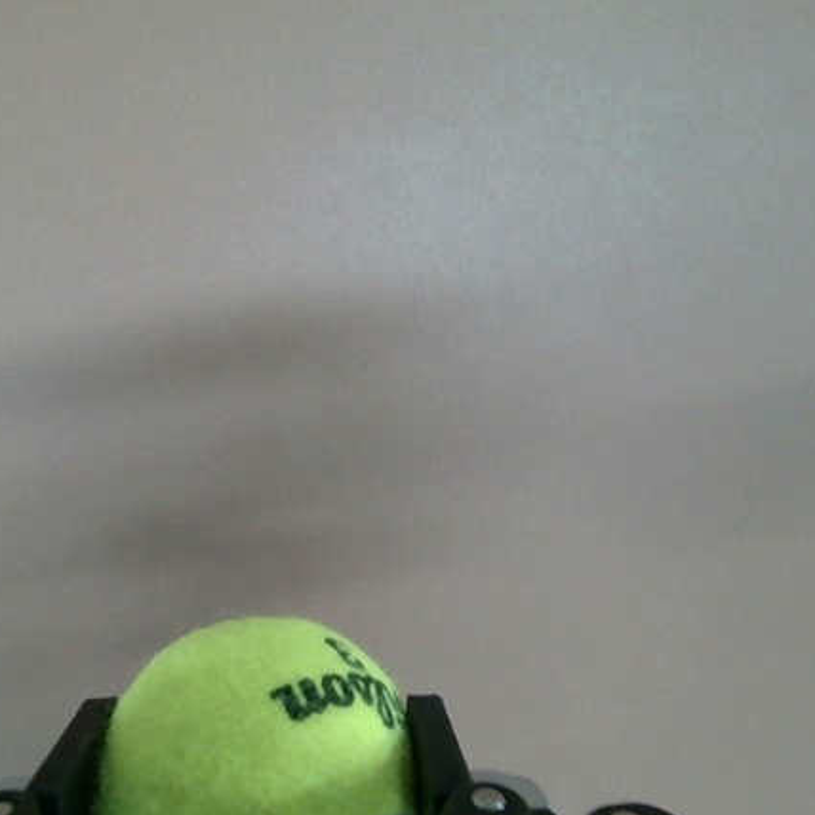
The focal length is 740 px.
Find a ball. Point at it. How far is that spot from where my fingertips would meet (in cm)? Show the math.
Where the fingertips would meet: pixel (262, 726), depth ≈ 16.4 cm
Ball: pixel (254, 760), depth ≈ 12.5 cm
Ahead = object depth − fingertip depth = 12.5 − 16.4 = -3.9 cm
Right of the fingertips ≈ 0.1 cm
Down from the fingertips ≈ -0.8 cm
Distance = √(ahead² + right² + down²) = √((-3.9)² + 0.1² + (-0.8)²) = 4.0 cm
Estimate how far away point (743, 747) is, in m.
0.35
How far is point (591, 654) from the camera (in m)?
0.34
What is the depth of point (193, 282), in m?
0.31
